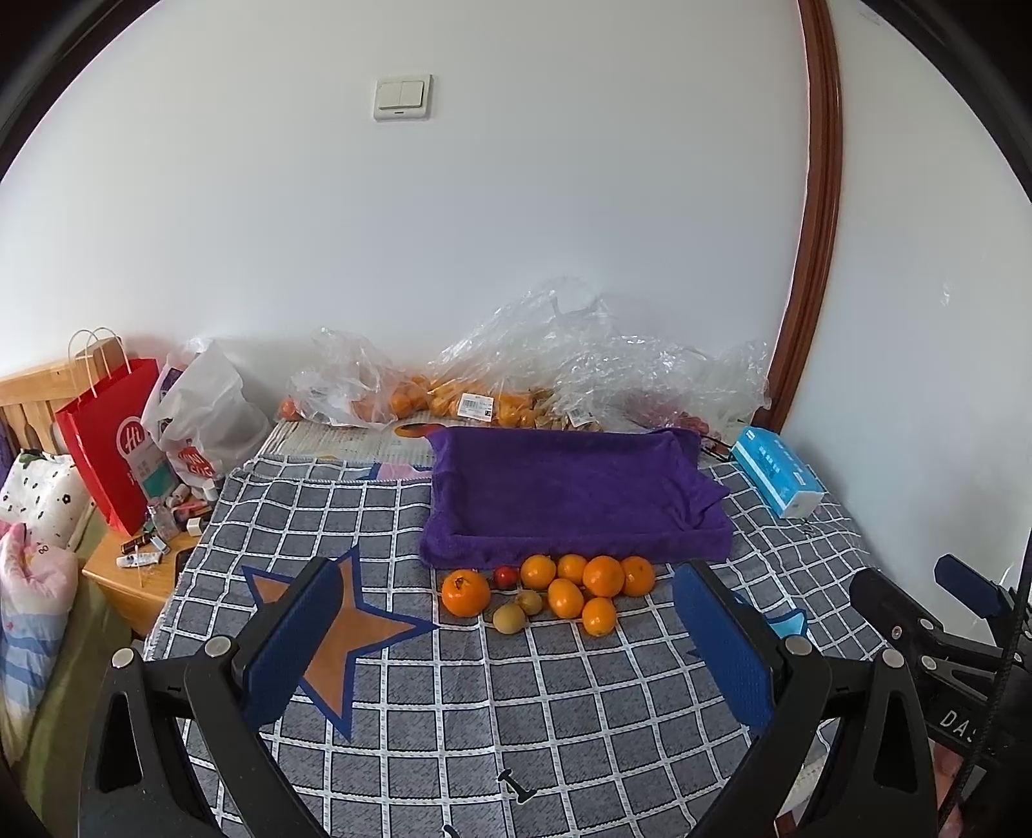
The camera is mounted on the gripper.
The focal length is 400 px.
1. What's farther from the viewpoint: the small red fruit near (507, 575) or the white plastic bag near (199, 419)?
the white plastic bag
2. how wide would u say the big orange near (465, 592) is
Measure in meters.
approx. 0.04 m
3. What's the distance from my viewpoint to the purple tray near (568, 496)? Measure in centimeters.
approx. 48 cm
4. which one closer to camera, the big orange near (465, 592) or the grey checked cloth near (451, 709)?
the grey checked cloth
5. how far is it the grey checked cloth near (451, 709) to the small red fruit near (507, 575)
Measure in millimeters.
approx. 137 mm
